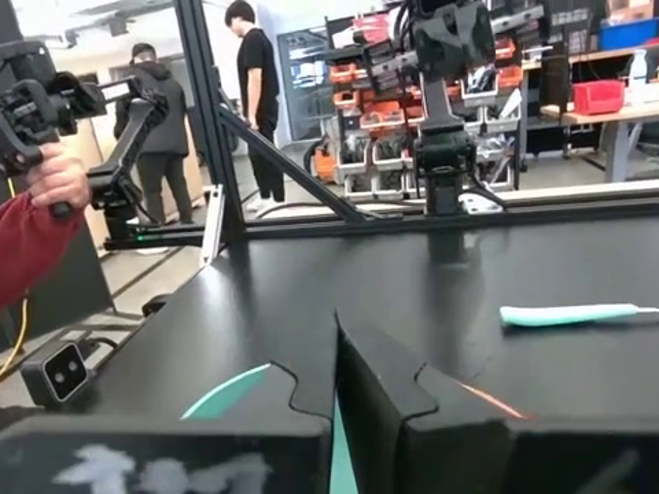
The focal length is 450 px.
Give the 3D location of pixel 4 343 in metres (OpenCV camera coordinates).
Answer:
(-1.540, 0.460, 1.954)

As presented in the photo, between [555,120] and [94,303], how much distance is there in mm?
2620

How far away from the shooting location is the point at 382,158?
7.736ft

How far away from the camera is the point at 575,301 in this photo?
46.1 cm

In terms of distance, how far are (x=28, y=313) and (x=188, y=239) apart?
5.740 feet

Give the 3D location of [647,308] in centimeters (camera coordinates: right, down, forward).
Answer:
(29.2, 5.7, 43.7)

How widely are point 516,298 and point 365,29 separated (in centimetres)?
199.7

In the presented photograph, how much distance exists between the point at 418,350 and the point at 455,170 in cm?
37.1

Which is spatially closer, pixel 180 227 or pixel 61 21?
pixel 180 227

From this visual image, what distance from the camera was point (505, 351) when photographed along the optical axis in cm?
39.6

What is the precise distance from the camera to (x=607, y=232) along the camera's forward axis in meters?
0.61

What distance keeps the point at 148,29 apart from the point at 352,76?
2974 mm

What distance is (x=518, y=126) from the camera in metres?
2.14

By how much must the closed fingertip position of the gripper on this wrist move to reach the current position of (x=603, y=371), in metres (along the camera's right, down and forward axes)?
(0.210, 0.077, 0.251)

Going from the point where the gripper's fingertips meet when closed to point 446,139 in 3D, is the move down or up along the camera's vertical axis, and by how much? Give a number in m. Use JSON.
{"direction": "up", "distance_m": 0.177}

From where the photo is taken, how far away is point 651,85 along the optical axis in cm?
210.7

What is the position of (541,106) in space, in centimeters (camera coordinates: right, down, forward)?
(116.5, -77.9, 256.9)

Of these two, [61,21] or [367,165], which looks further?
[61,21]

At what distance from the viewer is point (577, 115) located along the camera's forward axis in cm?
213.8

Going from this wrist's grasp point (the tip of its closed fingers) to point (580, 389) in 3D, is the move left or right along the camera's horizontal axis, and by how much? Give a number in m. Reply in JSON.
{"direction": "right", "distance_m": 0.184}

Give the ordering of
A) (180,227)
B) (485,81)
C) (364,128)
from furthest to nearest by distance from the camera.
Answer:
(364,128) > (485,81) > (180,227)

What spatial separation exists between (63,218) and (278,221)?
39.1 cm

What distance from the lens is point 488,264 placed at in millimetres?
568

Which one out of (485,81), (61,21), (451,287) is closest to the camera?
(451,287)

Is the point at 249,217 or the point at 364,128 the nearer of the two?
the point at 249,217

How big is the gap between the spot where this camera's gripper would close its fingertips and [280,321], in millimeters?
389

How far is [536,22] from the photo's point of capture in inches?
18.50
